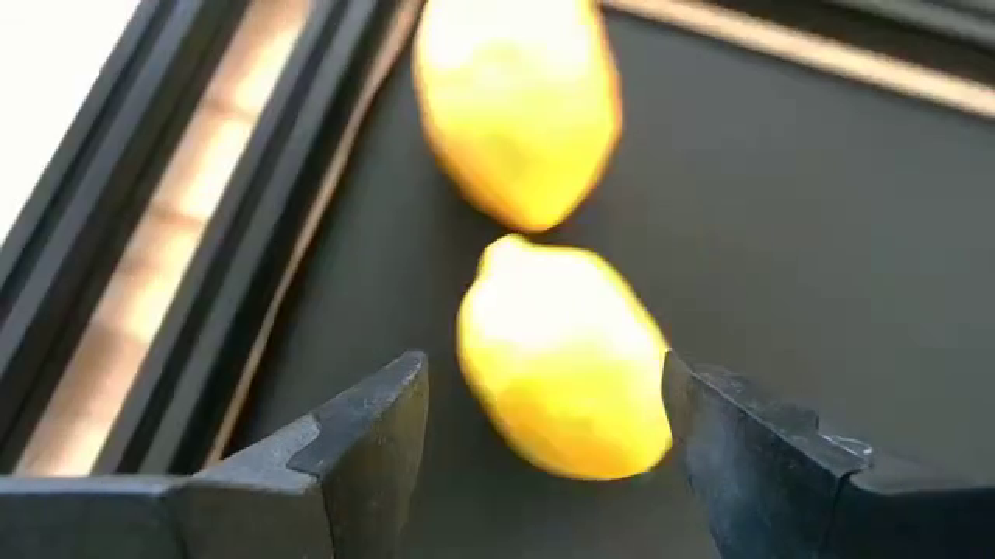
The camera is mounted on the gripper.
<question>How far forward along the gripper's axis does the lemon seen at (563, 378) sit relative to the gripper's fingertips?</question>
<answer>11 millimeters</answer>
